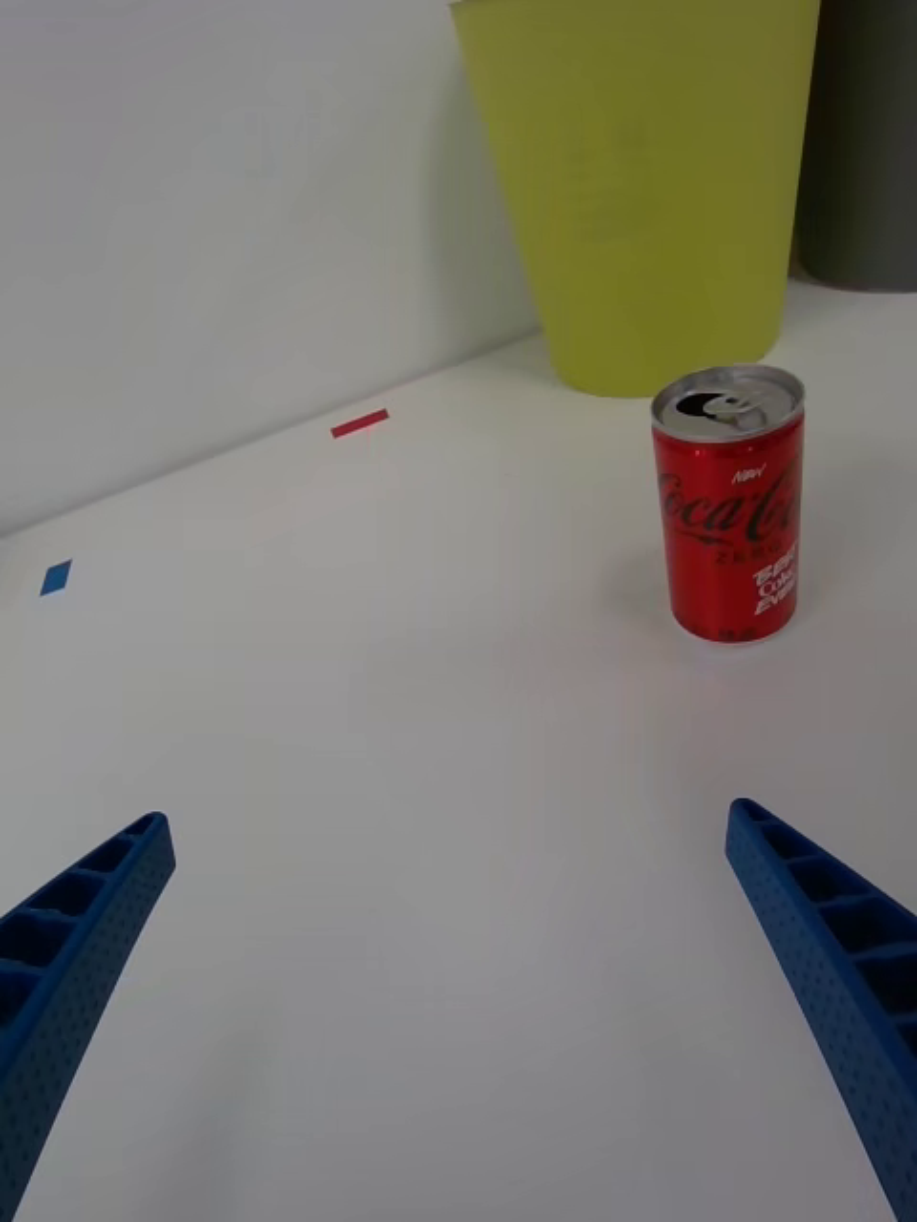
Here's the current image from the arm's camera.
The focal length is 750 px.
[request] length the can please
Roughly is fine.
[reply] 11cm
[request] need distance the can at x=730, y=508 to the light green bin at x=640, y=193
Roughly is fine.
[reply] 23cm
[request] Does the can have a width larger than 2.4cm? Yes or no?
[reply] yes
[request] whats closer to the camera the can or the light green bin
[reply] the can
